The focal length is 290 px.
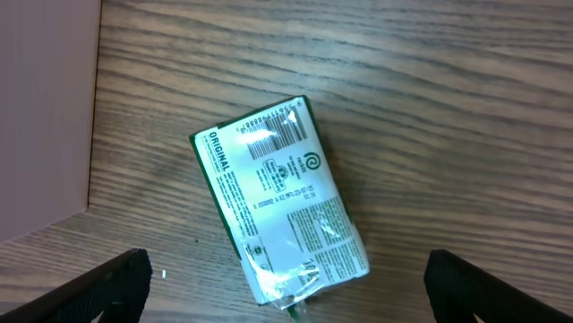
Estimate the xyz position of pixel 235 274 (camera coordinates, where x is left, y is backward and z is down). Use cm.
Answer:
(2.7, -16.5, 6.5)

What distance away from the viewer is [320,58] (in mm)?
143

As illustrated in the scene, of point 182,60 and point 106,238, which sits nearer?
point 182,60

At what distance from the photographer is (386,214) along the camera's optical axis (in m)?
0.15

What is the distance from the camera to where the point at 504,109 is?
13.8cm

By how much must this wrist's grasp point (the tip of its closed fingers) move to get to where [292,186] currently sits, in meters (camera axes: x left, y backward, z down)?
(-0.004, -0.028, -0.024)

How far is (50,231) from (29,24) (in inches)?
4.72

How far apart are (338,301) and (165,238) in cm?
10.5

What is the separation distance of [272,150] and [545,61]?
13.3cm

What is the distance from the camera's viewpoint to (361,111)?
0.475 feet

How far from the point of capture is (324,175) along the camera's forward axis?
0.402 feet

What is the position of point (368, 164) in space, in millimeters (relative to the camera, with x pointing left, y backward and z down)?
(-43, -149, 2)

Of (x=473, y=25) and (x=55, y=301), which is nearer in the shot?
(x=55, y=301)

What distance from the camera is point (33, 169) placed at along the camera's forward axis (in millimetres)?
126

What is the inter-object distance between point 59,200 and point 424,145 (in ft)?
0.60

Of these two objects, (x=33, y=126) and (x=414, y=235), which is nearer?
(x=33, y=126)

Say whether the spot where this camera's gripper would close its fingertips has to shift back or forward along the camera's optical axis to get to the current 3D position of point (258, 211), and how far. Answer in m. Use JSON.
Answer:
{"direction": "forward", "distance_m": 0.031}

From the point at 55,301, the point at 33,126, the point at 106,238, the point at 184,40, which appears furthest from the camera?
the point at 106,238

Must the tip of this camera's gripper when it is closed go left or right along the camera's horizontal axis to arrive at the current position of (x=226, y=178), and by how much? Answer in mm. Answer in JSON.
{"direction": "left", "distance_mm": 24}

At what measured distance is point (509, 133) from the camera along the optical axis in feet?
0.46

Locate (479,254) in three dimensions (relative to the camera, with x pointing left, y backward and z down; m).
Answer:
(-0.102, -0.150, 0.049)

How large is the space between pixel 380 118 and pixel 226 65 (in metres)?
0.08

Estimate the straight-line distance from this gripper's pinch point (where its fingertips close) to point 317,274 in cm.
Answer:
3.8

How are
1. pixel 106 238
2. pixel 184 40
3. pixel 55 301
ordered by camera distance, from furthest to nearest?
pixel 106 238 → pixel 184 40 → pixel 55 301

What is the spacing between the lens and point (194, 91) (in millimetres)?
152

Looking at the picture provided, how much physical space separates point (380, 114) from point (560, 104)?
0.08m

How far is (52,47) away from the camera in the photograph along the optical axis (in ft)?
0.41
